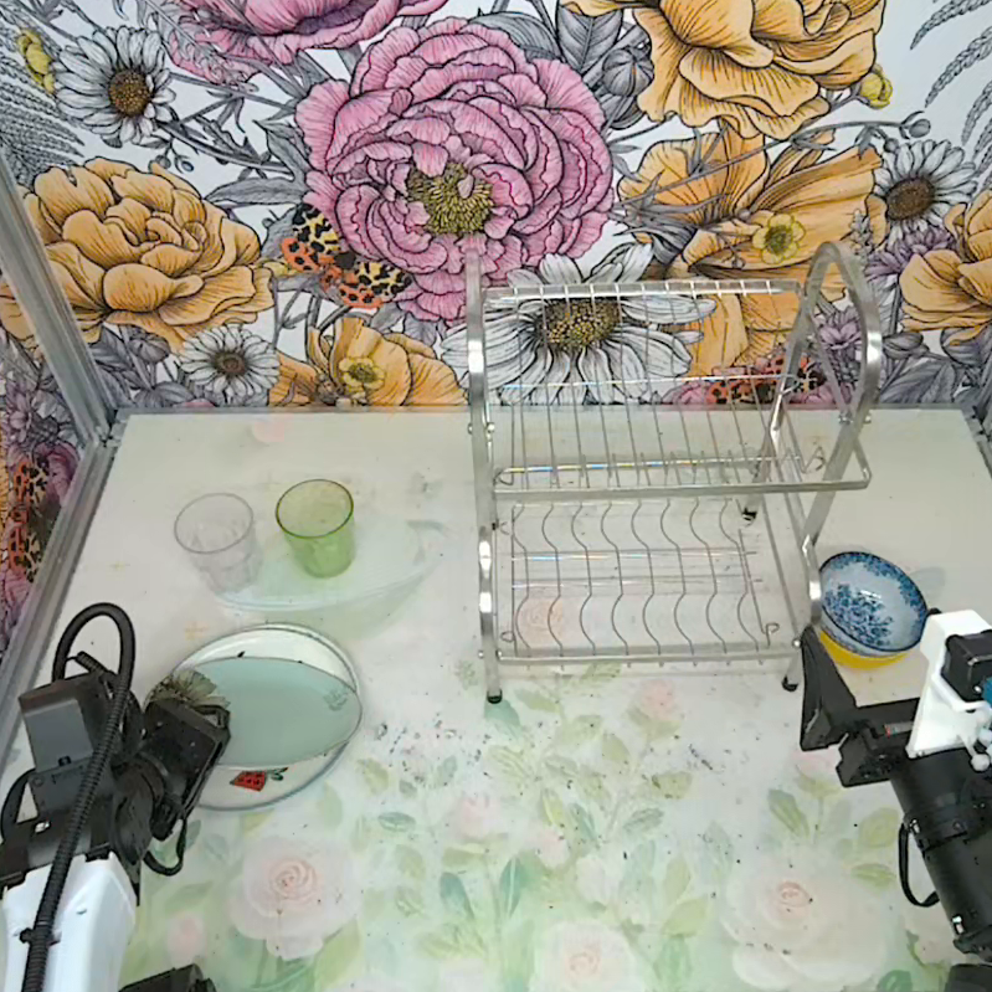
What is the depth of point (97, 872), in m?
0.557
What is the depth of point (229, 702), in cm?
91.2
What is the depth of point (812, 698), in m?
0.645
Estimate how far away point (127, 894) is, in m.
0.573
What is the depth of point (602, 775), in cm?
92.5
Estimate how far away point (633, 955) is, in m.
0.821
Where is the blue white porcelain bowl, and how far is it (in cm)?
(867, 602), 100.6 cm
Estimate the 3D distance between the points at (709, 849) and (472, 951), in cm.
23.6
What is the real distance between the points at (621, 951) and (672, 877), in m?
0.083
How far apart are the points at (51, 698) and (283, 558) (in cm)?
43.7
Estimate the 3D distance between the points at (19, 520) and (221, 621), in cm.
27.3
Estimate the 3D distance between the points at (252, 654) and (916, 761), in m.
0.659
